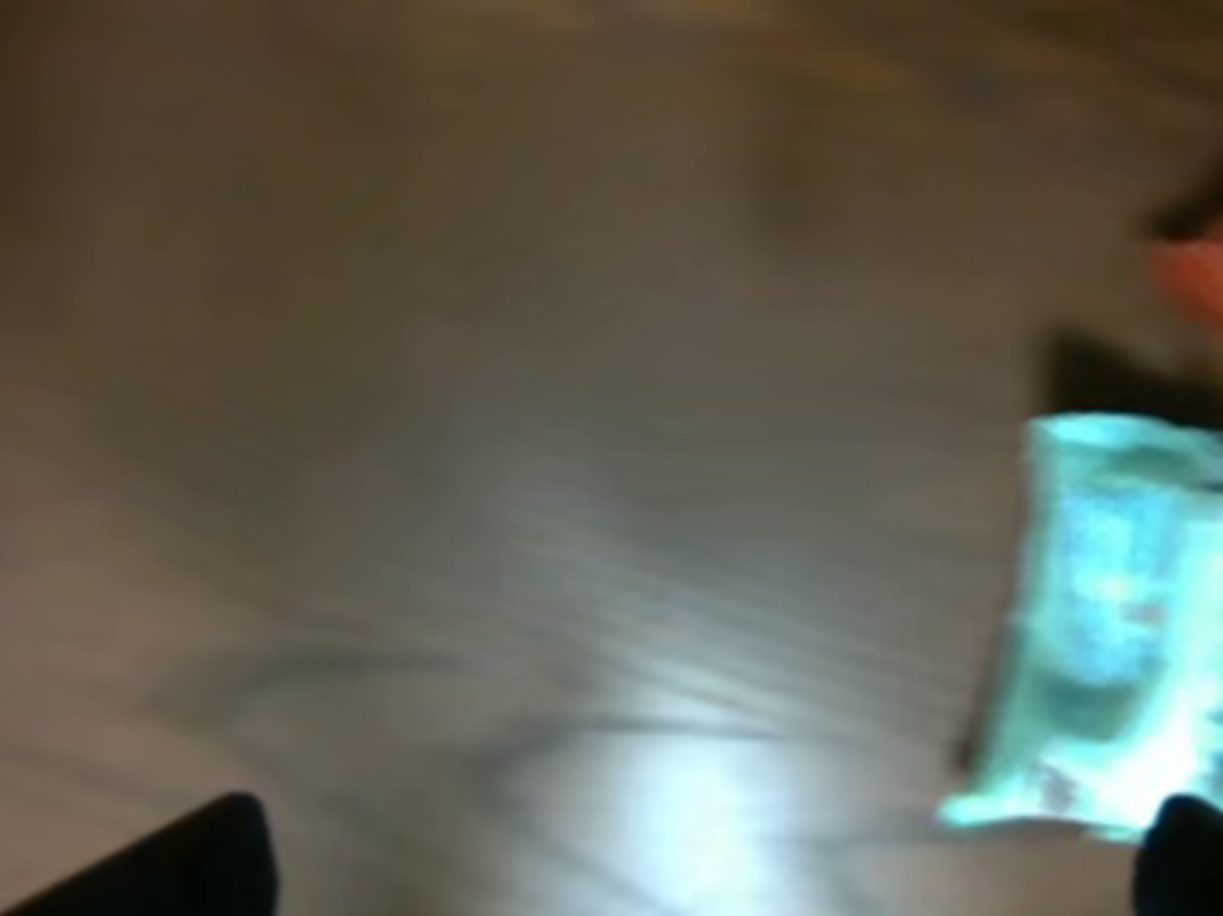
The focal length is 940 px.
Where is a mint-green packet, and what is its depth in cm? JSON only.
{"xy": [1181, 526], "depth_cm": 21.5}
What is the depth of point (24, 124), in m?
0.262
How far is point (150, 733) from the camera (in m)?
0.305
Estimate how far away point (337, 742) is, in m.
0.299
